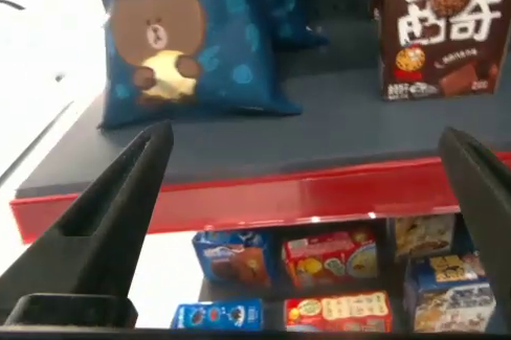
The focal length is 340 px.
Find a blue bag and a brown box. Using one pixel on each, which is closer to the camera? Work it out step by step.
Blue bag: pixel (191, 57), depth ≈ 30.2 cm
Brown box: pixel (449, 0), depth ≈ 24.9 cm
Depths: 24.9 < 30.2
Closer: brown box
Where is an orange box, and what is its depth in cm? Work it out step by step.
Pixel: (328, 257)
Opposite edges: (286, 264), (375, 251)
Size in the image = √((375 − 286)² + (264 − 251)²) = 90 px
Real size ≈ 15.9 cm
Depth = focal length × real size / size in the image = 340 × 15.9 / 90 = 60.1 cm
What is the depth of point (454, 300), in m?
0.46
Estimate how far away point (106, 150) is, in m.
0.36
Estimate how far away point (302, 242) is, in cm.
62.4
